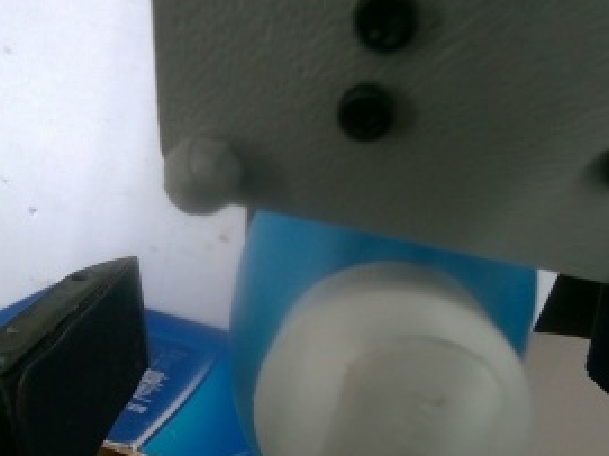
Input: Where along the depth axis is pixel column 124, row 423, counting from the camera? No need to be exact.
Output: 0.26 meters
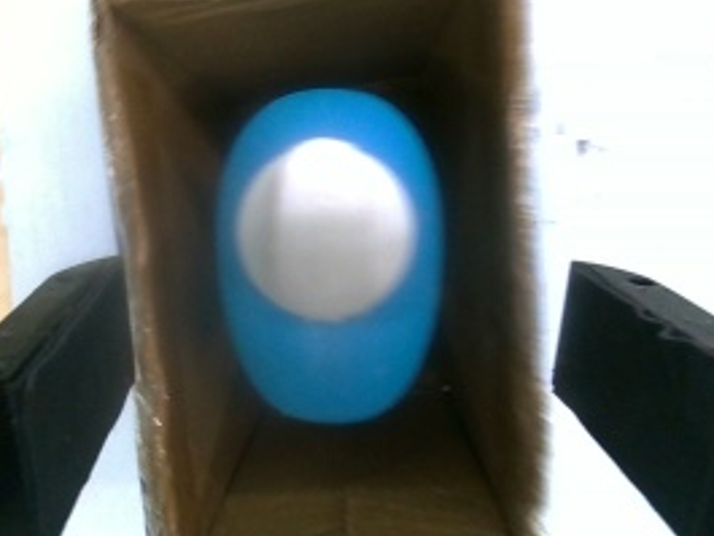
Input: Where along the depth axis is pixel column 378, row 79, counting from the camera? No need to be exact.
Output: 0.26 meters
